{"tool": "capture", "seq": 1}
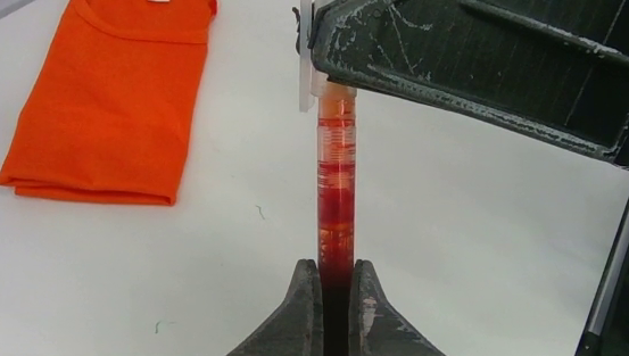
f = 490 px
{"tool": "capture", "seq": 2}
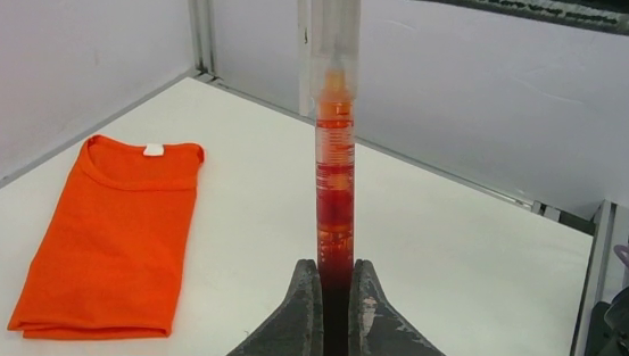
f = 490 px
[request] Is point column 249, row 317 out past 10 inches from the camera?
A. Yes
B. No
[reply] A
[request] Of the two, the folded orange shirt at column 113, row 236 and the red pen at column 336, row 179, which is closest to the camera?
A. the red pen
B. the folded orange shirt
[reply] A
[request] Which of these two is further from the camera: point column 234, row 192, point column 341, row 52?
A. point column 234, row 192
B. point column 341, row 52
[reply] A
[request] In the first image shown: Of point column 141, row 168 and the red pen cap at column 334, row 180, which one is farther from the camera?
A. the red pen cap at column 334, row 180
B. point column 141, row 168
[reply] B
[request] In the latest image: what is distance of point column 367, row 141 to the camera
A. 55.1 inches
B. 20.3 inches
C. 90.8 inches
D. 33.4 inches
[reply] D
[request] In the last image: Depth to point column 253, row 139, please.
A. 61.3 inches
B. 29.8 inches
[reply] B
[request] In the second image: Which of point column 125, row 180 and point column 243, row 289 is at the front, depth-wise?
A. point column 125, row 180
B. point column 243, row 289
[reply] B
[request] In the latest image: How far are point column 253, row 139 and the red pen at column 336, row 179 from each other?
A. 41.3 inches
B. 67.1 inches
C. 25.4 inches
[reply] C
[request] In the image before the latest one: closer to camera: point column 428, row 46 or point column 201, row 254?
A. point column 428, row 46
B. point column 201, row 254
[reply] A
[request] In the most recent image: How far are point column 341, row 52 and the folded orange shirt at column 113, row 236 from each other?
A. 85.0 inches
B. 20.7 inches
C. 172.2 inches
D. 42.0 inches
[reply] B
